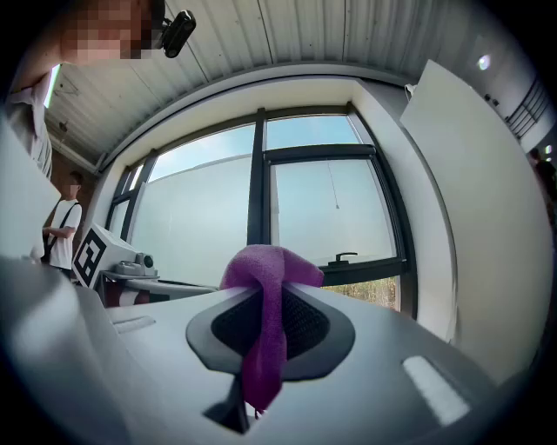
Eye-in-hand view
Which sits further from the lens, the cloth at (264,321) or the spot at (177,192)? The spot at (177,192), I'd say.
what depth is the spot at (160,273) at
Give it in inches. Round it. Looks like 33 in.
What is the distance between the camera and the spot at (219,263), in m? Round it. It's roughly 0.78 m from the lens.
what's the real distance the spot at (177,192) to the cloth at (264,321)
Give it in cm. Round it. My estimate is 136 cm.
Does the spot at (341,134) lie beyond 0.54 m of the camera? Yes.
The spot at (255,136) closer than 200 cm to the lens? Yes.
